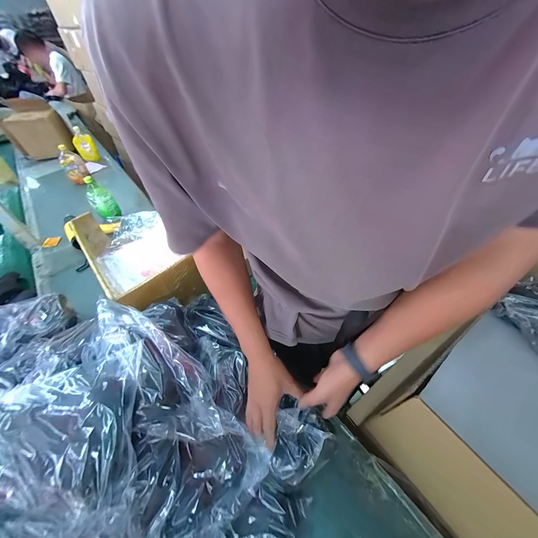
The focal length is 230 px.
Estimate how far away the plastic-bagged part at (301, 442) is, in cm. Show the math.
Endpoints: (295, 398), (282, 491)
True size ≈ 19.0 cm
Apparent size = √((295 - 282)² + (491 - 398)²) = 94 px
Distance from the camera = focal length × true size / apparent size = 230 × 19.0 / 94 = 46.5 cm
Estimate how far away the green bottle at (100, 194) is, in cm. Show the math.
Endpoints: (84, 177), (116, 218)
True size ≈ 23.6 cm
Apparent size = √((116 - 84)² + (218 - 177)²) = 52 px
Distance from the camera = focal length × true size / apparent size = 230 × 23.6 / 52 = 104.4 cm
